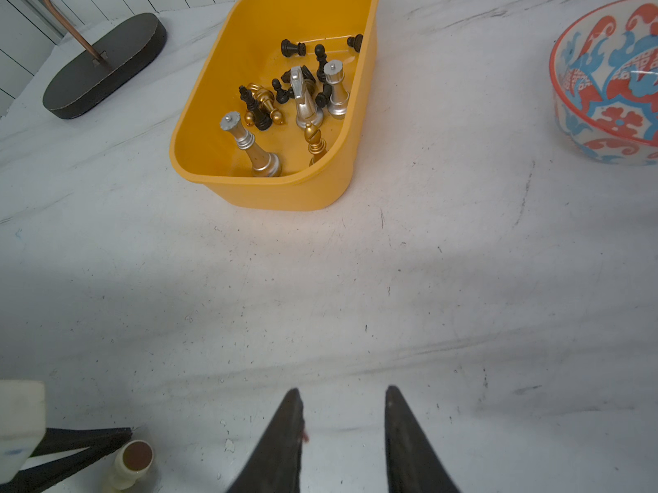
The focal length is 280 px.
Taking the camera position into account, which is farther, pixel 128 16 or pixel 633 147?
pixel 128 16

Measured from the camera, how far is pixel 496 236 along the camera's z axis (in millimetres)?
207

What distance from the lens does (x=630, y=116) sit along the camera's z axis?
7.85 inches

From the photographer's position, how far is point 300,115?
283 millimetres

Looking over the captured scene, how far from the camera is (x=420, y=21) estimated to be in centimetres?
31.5

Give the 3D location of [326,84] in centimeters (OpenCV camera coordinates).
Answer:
(-0.2, -15.7, 28.7)

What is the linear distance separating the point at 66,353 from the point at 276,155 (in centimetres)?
27.4

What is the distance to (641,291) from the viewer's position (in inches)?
6.66

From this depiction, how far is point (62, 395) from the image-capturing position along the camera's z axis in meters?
0.265

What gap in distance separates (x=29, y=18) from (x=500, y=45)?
84.9 centimetres

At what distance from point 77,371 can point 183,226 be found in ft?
0.511

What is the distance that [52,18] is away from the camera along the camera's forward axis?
0.595m

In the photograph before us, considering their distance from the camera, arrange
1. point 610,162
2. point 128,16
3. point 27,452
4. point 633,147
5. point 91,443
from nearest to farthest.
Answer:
1. point 27,452
2. point 633,147
3. point 610,162
4. point 91,443
5. point 128,16

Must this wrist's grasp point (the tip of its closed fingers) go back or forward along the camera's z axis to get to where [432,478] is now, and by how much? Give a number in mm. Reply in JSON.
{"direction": "back", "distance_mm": 37}

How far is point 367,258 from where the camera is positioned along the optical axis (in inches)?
9.04

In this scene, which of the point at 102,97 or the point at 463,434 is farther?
the point at 102,97

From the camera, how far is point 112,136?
40.4 cm

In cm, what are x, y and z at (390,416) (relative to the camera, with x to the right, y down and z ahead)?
(1.8, 4.7, 8.0)

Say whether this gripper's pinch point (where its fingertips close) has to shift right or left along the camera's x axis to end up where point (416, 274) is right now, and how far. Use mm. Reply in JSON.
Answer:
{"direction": "right", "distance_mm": 64}

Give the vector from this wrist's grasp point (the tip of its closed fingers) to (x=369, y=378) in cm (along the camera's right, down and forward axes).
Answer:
(2.5, 3.7, 10.1)

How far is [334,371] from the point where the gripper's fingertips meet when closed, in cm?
11.5

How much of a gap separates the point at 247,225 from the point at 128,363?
156mm

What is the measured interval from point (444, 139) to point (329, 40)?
194 millimetres

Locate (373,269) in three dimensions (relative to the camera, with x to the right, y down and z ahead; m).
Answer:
(0.036, 0.018, 0.225)

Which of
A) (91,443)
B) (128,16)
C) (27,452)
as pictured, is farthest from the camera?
(128,16)

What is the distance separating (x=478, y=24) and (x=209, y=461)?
45.4 centimetres

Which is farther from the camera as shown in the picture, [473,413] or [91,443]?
[91,443]
